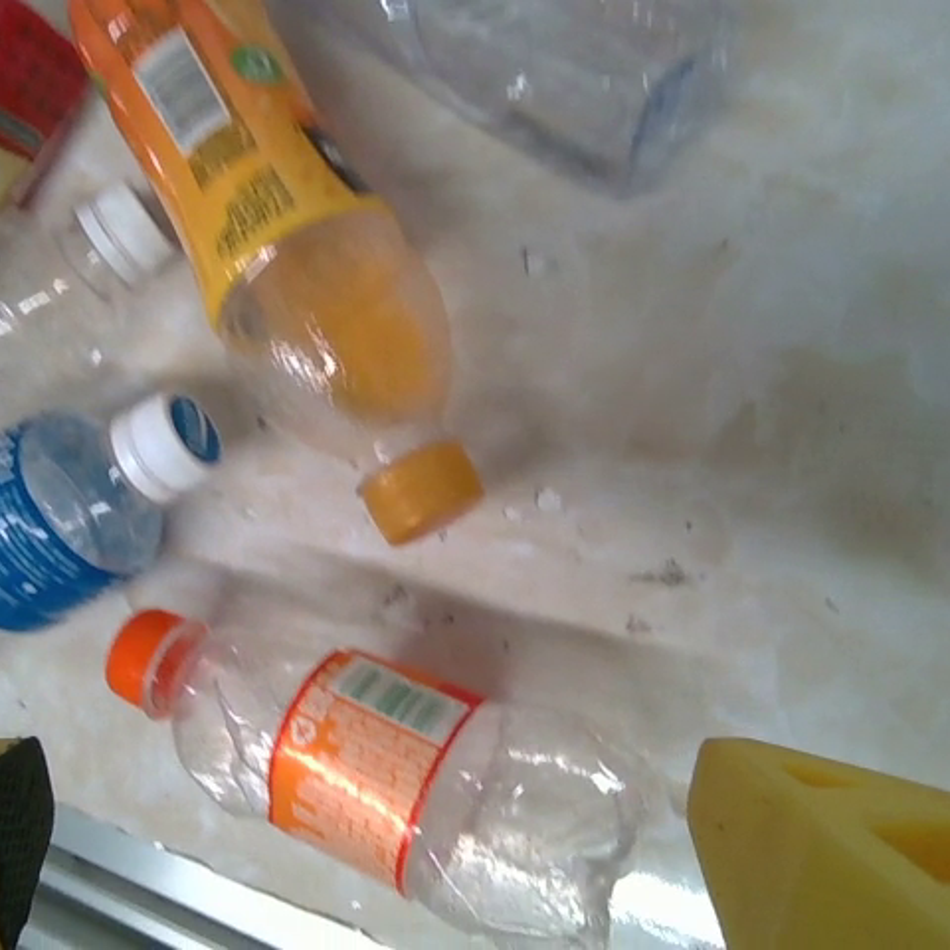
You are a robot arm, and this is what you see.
Input: If I crop a thin strip at a time from the right side, which of the orange juice bottle near (307, 260) or the blue-label bottle near (10, 537) stays in the picture longer?
[a] the blue-label bottle
[b] the orange juice bottle
Output: [a] the blue-label bottle
Input: Suppose the camera were aimed squarely at the orange juice bottle near (307, 260). Which way, right or left, should it pan to center the blue-label bottle near (10, 537)?
[a] left
[b] right
Output: [a] left
Input: If this image were a map with north pointing down, which of the orange juice bottle near (307, 260) or the orange-label bottle near (384, 760) would lie further north?
[a] the orange-label bottle
[b] the orange juice bottle
Output: [a] the orange-label bottle
